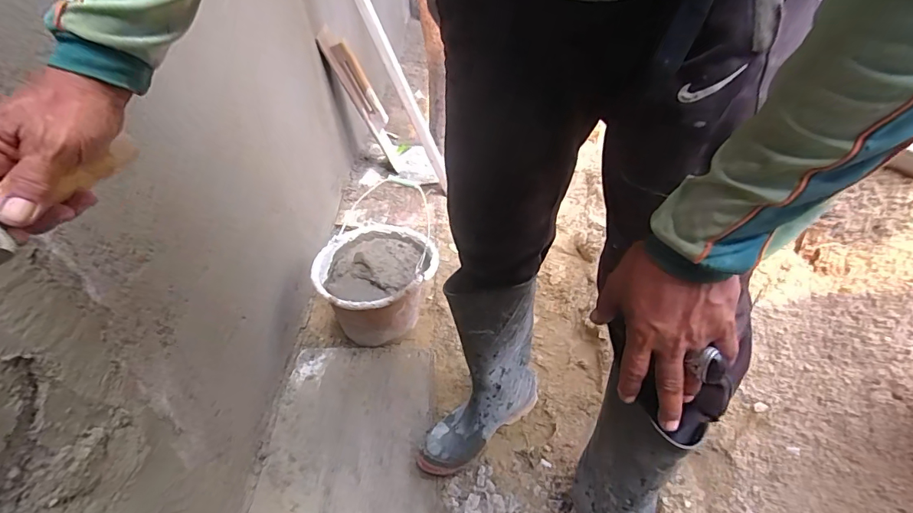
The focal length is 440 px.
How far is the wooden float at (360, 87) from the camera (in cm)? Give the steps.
Opposite edges: (335, 42), (386, 125)
Real span ≈ 33.3 cm
Span in the image = √((386 − 335)² + (125 − 42)²) = 97 px
Depth = focal length × real span ÷ span in the image = 440 × 33.3 ÷ 97 = 151.1 cm
